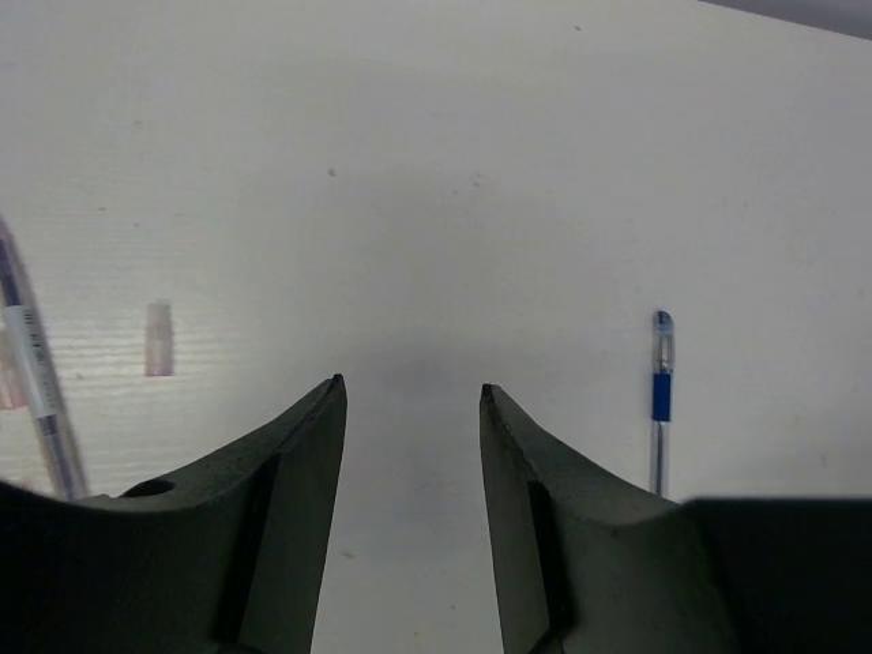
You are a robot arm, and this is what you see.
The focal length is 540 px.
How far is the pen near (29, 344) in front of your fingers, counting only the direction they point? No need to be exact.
6 centimetres from the fingertips.
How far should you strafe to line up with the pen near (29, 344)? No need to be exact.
My estimate is 17 centimetres left.
